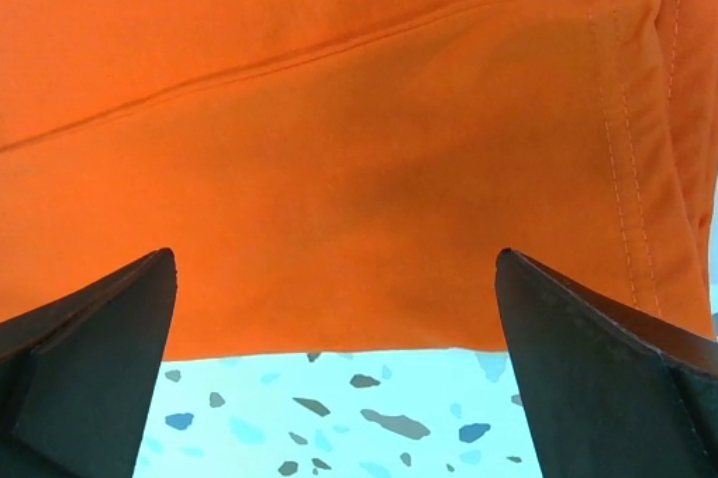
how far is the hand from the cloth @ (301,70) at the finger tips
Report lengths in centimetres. 7.5 centimetres
